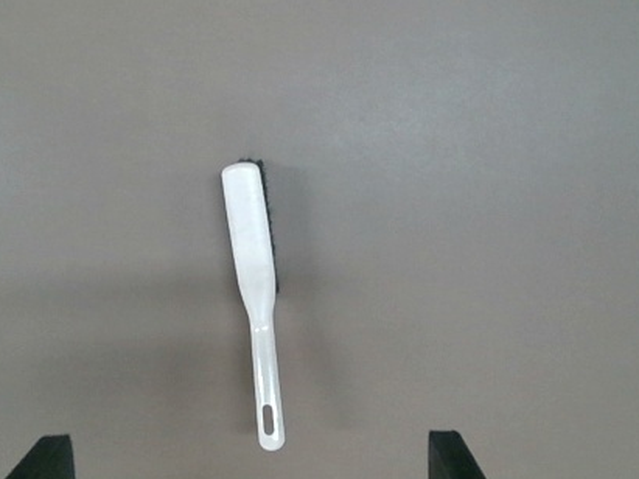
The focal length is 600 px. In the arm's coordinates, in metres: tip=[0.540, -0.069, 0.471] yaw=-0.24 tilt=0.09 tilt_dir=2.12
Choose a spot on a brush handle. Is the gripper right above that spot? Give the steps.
Brush handle: pixel (261, 333)
Going straight down, the gripper lands at: (307, 257)
Error right in the picture ≈ -0.044 m
Error up in the picture ≈ -0.072 m
Picture right, in the arm's axes = (cos(yaw), sin(yaw)) = (cos(-0.24), sin(-0.24)) = (0.971, -0.238)
Picture up, in the arm's axes = (-sin(yaw), cos(yaw)) = (0.238, 0.971)
Move = error right × picture right + error up × picture up = -0.044 × (0.971, -0.238) + (-0.072) × (0.238, 0.971) = (-0.060, -0.059) m
Target = tip + move = (0.540, -0.069) + (-0.060, -0.059) = (0.480, -0.128) m
Length of the move = √((-0.060)² + (-0.059)²) = 0.084 m
Lined up (within 0.02 m)? 0.084 ≥ 0.02, so no
